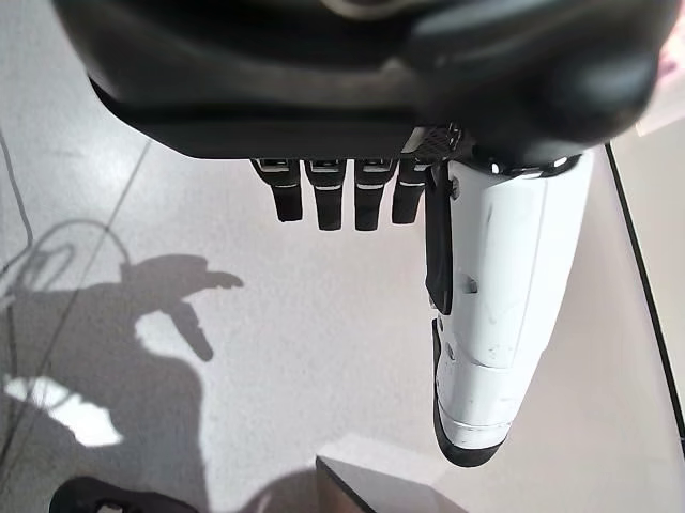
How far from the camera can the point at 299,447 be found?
0.56m

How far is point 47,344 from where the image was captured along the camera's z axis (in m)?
0.43

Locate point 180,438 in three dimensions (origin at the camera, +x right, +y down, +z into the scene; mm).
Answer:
(-233, 257, 477)

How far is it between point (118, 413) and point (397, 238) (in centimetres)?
60.4

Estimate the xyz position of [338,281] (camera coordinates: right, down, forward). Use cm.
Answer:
(-2.6, 6.2, 69.7)

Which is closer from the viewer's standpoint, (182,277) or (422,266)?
(182,277)

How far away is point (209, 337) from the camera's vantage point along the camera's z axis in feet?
1.75

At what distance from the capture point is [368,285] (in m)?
0.74

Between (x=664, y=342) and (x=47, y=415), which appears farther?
(x=664, y=342)

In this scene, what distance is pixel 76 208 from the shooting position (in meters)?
0.49

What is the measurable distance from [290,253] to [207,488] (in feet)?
1.23

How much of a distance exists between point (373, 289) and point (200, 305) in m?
0.34

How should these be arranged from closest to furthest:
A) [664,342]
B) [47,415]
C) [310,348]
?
[47,415]
[310,348]
[664,342]

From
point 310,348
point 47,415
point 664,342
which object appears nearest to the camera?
point 47,415

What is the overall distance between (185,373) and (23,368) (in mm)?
180

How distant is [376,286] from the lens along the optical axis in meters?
0.75

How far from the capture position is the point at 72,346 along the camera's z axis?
0.45m

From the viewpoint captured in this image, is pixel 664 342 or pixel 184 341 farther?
pixel 664 342

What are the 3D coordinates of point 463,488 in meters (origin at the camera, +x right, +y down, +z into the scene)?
(0.232, 0.493, 0.721)

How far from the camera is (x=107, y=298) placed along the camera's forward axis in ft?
1.57

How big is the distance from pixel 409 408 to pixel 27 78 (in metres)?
0.84

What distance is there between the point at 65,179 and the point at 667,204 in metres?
2.44

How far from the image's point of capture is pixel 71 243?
0.48m
